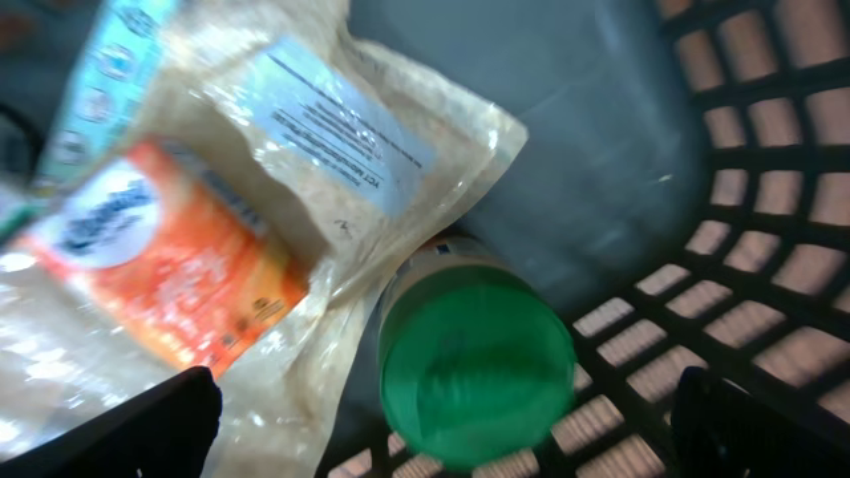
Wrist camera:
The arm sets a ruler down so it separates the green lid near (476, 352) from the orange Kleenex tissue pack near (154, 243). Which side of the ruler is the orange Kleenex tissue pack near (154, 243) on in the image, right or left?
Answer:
left
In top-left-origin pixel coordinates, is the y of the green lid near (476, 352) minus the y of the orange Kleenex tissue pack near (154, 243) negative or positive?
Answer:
positive
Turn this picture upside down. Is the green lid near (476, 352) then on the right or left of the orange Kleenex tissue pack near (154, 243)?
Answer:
left
